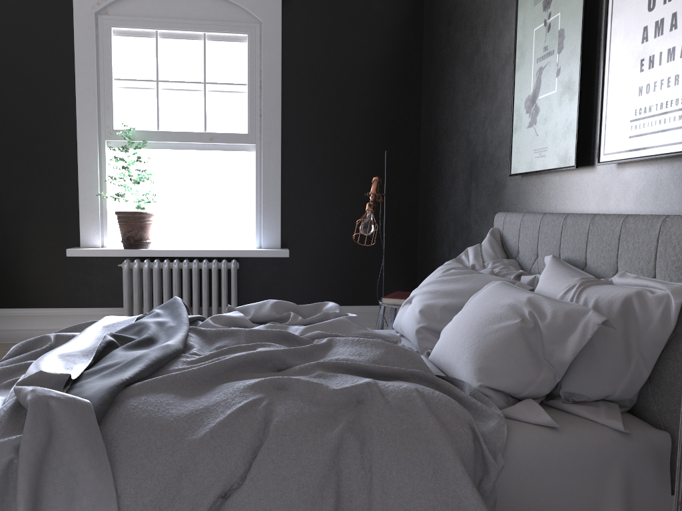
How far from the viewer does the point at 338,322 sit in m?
2.84

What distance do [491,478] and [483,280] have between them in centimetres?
123

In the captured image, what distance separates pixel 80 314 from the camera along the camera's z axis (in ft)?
18.4

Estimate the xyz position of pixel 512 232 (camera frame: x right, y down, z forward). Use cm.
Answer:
(97, -20, 333)

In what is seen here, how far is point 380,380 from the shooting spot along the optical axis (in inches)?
84.4

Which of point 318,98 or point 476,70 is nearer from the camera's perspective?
point 476,70

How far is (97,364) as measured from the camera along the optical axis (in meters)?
2.27

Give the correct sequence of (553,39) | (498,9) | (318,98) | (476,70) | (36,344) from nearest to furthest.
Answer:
(36,344)
(553,39)
(498,9)
(476,70)
(318,98)

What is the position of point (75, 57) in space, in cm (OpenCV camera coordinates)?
(-237, -188, 528)

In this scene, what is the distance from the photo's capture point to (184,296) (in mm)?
5373

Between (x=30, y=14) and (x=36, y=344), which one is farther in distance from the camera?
(x=30, y=14)

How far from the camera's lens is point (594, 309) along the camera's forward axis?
2176mm

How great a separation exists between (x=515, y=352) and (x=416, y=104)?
13.8ft

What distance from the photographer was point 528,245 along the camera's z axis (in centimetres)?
312

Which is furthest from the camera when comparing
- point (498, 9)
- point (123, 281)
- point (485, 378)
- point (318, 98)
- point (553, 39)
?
point (318, 98)

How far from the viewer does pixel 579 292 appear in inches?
89.4

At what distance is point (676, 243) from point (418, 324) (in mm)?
1260

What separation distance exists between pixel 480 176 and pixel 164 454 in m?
3.21

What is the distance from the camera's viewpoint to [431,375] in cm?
218

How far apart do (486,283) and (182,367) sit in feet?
4.85

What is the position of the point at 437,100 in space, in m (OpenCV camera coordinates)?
(0.87, -1.51, 5.34)

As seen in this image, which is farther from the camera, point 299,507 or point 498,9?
point 498,9

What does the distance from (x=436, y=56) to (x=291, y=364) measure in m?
3.94
